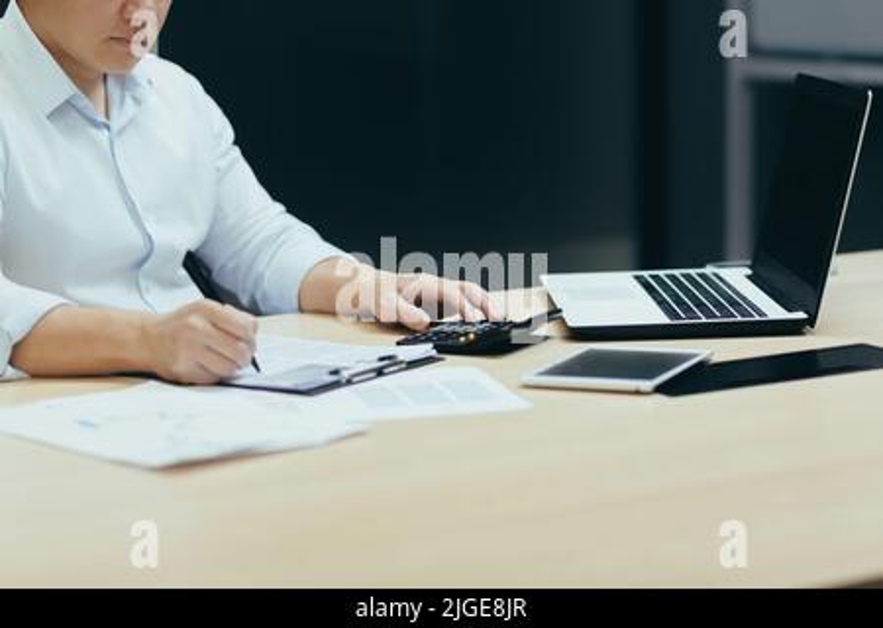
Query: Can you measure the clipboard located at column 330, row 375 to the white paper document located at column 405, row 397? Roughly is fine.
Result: 0.1 m
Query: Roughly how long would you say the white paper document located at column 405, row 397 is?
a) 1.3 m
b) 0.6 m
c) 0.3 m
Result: c)
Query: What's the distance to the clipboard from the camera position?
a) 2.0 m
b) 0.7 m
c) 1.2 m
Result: a)
